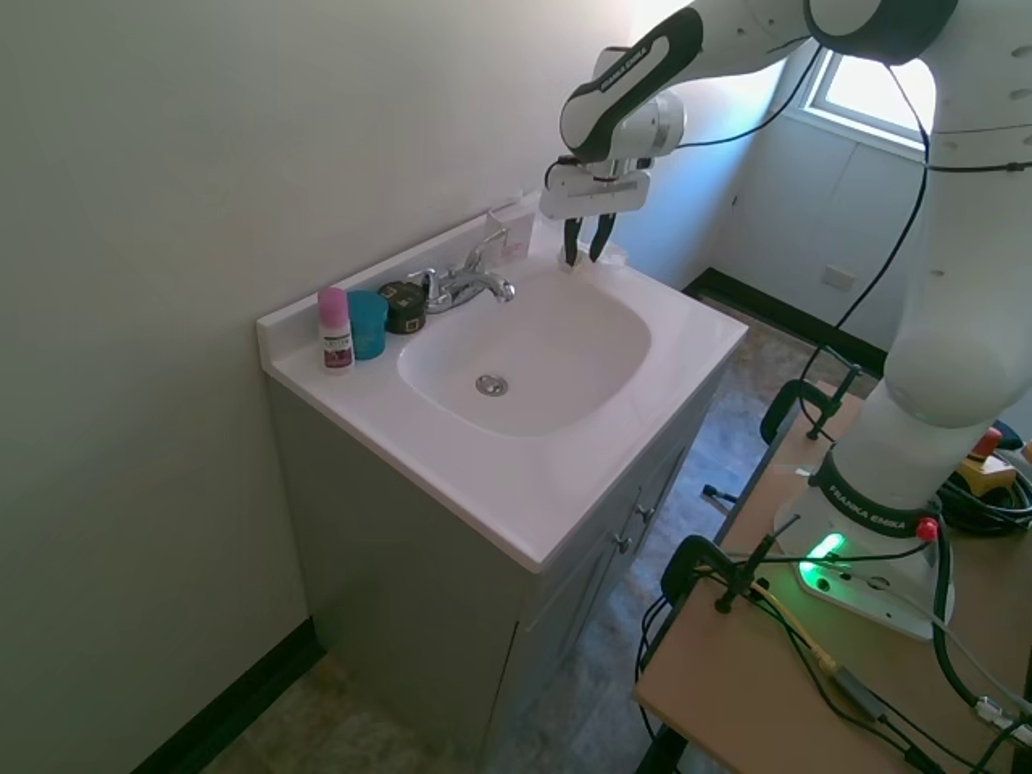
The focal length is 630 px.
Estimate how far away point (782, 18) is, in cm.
63.7
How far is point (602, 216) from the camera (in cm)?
108.9
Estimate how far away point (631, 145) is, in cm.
86.0
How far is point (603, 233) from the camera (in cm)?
110.3
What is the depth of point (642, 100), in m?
0.764
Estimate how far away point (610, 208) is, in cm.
106.6
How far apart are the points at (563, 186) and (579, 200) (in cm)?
4.6
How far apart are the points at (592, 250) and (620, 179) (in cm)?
14.3
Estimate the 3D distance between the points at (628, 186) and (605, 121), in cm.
26.1
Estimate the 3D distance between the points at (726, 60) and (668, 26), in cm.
7.5
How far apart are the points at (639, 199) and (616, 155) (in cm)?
22.7
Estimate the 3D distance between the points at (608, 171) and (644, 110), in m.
0.146
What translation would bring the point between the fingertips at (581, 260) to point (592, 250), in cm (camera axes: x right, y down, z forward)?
2.1, -1.8, 0.5
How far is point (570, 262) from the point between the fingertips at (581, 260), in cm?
3.4
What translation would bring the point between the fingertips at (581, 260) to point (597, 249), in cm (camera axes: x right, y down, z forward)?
2.8, -1.8, -1.0
